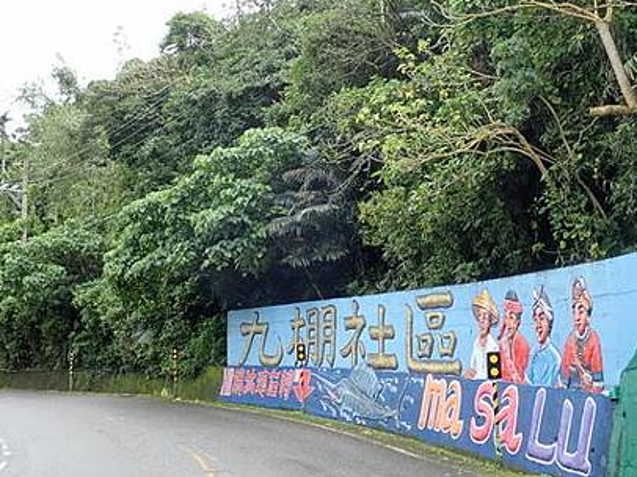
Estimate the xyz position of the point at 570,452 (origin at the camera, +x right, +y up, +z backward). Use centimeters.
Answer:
(315, -269, -1228)

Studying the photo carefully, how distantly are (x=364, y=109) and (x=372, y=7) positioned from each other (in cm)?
555

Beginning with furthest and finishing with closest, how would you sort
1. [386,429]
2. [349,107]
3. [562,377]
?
[349,107] → [386,429] → [562,377]

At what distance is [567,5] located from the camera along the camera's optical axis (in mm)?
14130

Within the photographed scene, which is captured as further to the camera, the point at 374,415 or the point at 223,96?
the point at 223,96

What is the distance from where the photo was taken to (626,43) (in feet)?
49.8

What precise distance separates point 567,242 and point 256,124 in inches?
654

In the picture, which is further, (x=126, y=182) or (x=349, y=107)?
(x=126, y=182)

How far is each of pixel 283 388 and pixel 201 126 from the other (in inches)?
463

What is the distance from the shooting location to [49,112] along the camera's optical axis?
53334mm

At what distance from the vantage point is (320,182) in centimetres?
2680

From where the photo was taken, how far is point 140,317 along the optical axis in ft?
114

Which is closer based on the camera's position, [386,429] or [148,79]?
[386,429]

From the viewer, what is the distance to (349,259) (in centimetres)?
2765

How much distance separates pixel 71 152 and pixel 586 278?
32822mm

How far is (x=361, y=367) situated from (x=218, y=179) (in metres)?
7.32

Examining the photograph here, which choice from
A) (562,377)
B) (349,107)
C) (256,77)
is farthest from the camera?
(256,77)

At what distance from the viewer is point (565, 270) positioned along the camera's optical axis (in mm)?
15192

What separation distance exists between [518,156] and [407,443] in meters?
5.89

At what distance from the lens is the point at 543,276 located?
16.0 meters

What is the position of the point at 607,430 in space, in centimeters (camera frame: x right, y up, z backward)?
(341, -227, -1157)

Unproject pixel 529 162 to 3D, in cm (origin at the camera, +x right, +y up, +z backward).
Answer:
(412, 149, -1906)

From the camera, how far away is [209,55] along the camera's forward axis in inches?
1479
